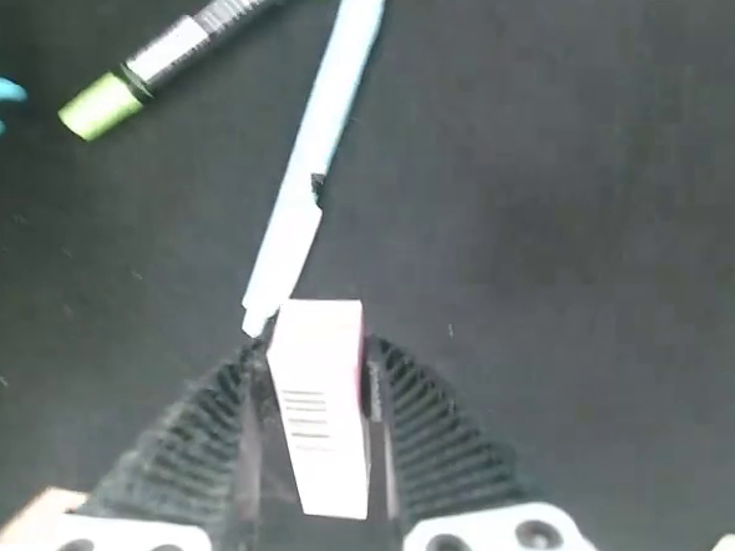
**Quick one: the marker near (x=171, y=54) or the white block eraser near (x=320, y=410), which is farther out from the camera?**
The marker.

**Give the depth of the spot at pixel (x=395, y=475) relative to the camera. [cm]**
Approximately 8.9 centimetres.

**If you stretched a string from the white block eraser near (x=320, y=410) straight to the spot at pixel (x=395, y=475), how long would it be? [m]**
Approximately 0.035 metres.

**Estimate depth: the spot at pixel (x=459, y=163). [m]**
Approximately 0.235 metres.

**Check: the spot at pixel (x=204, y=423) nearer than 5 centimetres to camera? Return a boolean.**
False

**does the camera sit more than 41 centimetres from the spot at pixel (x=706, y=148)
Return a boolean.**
False

